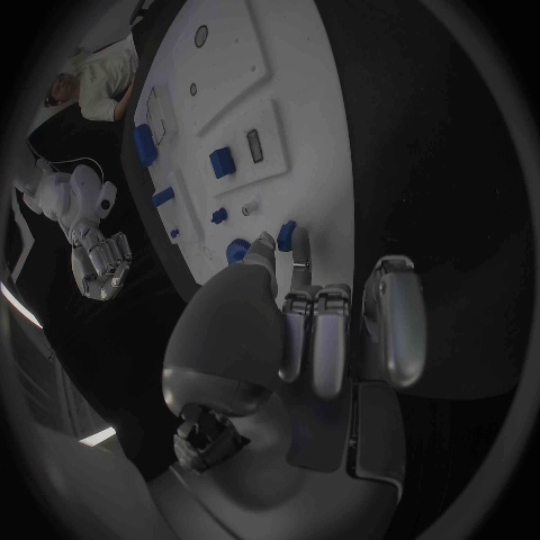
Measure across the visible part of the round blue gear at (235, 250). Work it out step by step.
True span: about 3.7 cm
Edges: (228, 263), (243, 239)
Span in pixels = sqrt((243 - 228)^2 + (263 - 239)^2) = 28 px
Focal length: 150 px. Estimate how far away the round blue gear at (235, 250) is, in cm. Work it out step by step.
Distance from the camera = focal length * true span / span in pixels = 150 * 3.7 / 28 = 19.8 cm
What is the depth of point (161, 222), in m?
0.358
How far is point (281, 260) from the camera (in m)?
0.181
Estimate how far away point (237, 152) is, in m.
0.129
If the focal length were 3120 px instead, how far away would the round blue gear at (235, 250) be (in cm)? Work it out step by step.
Distance from the camera = focal length * true span / span in pixels = 3120 * 3.7 / 28 = 412.3 cm
